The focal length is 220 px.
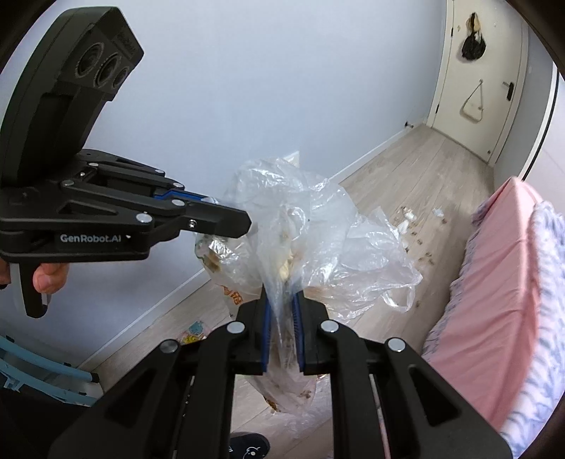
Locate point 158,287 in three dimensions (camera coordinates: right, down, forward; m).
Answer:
(-0.409, 0.179, 0.626)

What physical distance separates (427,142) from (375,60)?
4.118 feet

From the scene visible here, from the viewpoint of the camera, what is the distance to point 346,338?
6.8 centimetres

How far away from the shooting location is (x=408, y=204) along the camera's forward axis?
102.0 centimetres

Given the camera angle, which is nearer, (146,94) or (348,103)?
(146,94)

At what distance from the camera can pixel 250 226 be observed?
128mm

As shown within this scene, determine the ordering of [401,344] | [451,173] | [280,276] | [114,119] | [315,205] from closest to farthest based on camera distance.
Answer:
[401,344] < [280,276] < [315,205] < [114,119] < [451,173]

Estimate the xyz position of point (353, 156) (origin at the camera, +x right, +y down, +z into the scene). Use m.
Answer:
(0.398, -0.418, 1.076)

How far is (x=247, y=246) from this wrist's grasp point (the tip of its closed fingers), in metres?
0.036

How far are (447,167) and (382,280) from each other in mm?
1793

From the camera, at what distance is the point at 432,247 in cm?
84.3

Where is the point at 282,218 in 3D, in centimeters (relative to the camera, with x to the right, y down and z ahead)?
(0.1, -0.8, 11.9)

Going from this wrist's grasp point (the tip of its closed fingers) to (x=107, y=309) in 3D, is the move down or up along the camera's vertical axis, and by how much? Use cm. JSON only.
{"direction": "down", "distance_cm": 20.3}

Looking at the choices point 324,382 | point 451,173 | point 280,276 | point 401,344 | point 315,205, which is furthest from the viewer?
point 451,173

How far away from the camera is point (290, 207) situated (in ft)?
0.402

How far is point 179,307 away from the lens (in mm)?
723

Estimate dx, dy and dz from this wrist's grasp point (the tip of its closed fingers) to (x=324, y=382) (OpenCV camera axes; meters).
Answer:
(0.137, 0.432, 0.423)

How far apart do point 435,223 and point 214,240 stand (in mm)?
1182

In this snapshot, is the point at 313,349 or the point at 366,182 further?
the point at 366,182

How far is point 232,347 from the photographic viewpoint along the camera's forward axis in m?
0.066

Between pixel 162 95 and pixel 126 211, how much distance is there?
1.338 feet

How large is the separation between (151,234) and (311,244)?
0.078 m

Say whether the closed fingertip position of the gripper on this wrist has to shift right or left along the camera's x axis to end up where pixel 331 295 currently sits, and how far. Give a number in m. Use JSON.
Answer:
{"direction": "right", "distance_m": 0.027}

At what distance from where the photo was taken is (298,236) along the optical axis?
0.375 feet

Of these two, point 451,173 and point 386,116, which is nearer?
point 386,116

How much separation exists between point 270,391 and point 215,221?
0.379ft

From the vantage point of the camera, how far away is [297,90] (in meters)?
0.548
